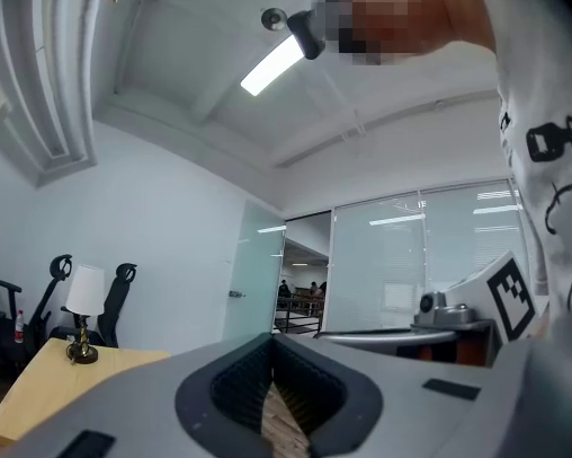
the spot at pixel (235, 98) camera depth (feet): 7
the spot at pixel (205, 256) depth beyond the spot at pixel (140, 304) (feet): 2
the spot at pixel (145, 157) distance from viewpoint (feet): 5
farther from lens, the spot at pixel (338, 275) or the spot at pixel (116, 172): spot at pixel (338, 275)
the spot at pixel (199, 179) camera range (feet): 6
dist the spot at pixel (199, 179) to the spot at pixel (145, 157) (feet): 2
